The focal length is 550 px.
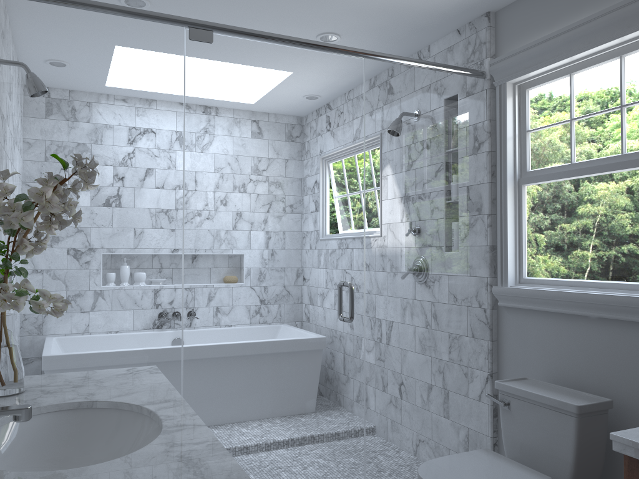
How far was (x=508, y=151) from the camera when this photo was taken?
2748mm

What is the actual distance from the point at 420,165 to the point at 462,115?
0.85 meters

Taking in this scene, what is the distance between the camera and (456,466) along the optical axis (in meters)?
2.16

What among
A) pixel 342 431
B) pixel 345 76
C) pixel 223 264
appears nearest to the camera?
pixel 342 431

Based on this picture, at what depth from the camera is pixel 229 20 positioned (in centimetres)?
298

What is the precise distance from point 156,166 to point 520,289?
5.10 meters

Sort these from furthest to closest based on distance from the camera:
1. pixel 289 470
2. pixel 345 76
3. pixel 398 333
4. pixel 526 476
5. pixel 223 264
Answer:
pixel 345 76, pixel 223 264, pixel 398 333, pixel 289 470, pixel 526 476

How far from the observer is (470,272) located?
18.5 ft

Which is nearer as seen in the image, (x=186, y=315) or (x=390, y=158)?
(x=186, y=315)

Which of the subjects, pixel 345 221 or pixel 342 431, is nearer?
pixel 342 431

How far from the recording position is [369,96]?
277 inches

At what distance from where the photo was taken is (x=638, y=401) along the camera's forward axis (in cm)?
213

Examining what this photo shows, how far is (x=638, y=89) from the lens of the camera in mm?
13538

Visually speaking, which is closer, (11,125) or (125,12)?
(125,12)

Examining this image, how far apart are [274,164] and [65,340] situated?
10.6 ft

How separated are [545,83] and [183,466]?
240 cm

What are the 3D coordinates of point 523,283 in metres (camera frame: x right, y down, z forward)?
(1.00, 0.22, 2.72)

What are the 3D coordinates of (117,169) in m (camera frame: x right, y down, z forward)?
(-2.38, -0.82, 6.53)

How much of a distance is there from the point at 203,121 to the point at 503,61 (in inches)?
197

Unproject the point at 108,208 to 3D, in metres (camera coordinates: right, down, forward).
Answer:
(-2.41, -0.36, 6.31)

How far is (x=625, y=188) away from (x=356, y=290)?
10.2 metres

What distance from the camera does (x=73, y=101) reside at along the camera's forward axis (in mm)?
6768

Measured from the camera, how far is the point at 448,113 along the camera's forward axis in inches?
261
